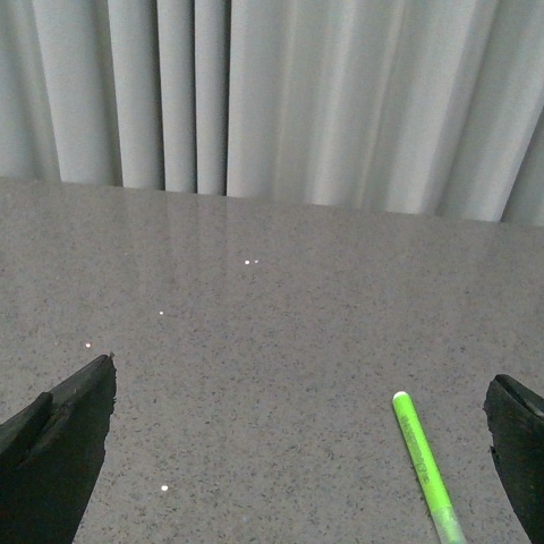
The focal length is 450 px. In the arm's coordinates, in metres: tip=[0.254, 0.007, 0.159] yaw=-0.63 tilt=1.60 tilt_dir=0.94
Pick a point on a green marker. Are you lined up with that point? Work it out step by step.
Green marker: pixel (425, 467)
Going straight down, the gripper lands: below the picture
Error right in the picture ≈ 0.117 m
Error up in the picture ≈ 0.137 m
Picture right, in the arm's axes = (cos(yaw), sin(yaw)) = (cos(-0.63), sin(-0.63)) = (0.808, -0.589)
Picture up, in the arm's axes = (-sin(yaw), cos(yaw)) = (0.589, 0.808)
Move = error right * picture right + error up * picture up = 0.117 * (0.808, -0.589) + 0.137 * (0.589, 0.808) = (0.175, 0.042) m
Goal = tip + move = (0.254, 0.007) + (0.175, 0.042) = (0.429, 0.049) m
Length of the move = sqrt(0.175^2 + 0.042^2) = 0.180 m
Lined up (within 0.02 m)? 0.180 >= 0.02, so no
